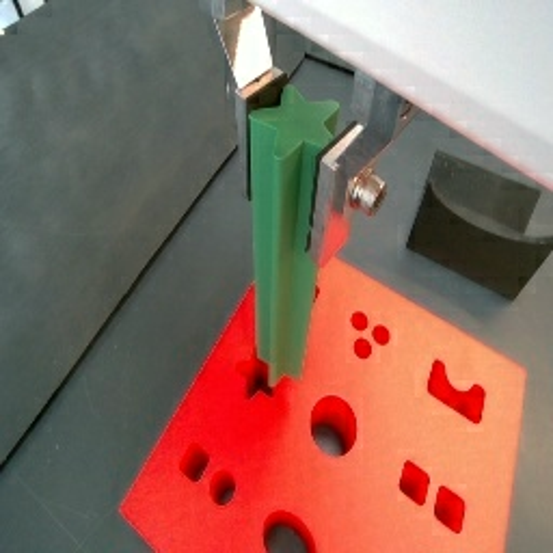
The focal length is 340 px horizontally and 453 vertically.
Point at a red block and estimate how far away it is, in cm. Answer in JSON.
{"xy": [409, 459], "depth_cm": 24.7}
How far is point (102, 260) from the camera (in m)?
0.350
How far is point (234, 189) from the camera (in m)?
0.448
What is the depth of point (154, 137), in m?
0.390
